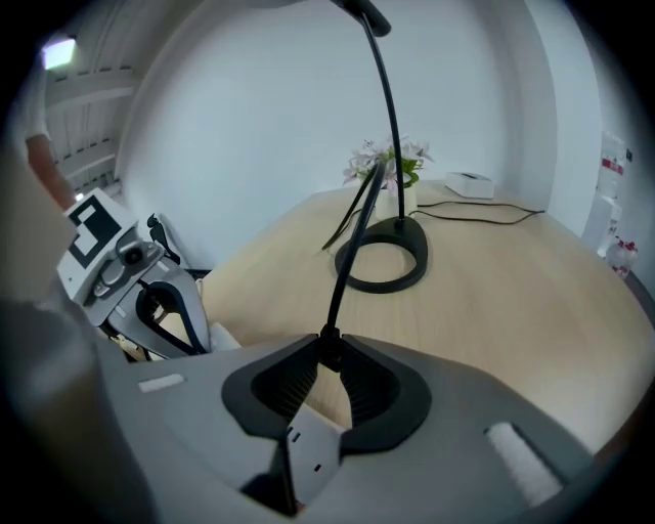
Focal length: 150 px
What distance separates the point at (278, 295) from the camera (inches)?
9.0 inches
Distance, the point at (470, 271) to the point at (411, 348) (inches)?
5.8 inches
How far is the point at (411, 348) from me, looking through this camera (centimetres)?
12.5 centimetres
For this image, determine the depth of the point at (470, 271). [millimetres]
174 millimetres
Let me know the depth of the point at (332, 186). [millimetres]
849 millimetres
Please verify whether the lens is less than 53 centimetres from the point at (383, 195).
yep
